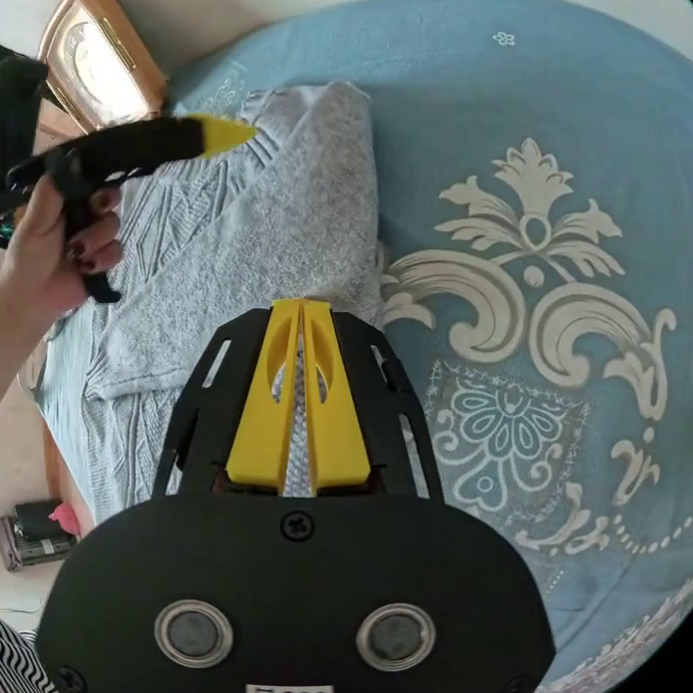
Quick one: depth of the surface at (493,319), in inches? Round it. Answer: around 8 in
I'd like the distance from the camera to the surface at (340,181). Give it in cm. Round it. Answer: around 21 cm
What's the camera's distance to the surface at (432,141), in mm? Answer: around 207 mm
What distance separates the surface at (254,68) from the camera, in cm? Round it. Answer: around 30 cm
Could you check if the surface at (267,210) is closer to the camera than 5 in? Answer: no
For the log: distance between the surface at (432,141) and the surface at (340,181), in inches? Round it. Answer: around 4 in
